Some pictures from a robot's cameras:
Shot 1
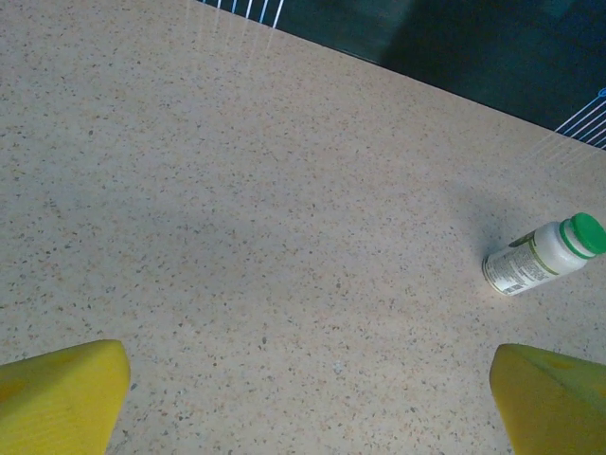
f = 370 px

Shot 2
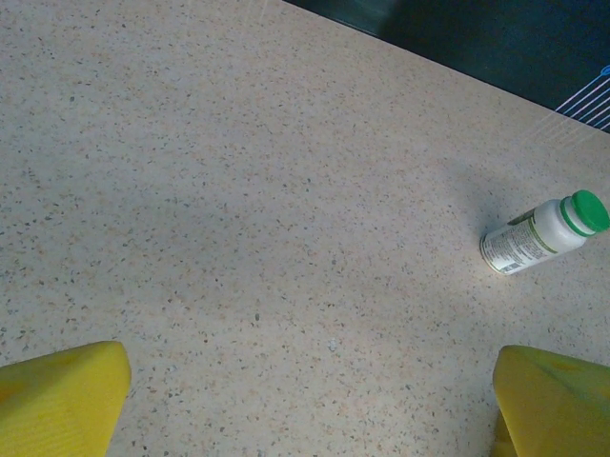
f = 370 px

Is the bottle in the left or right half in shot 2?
right
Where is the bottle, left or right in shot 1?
right
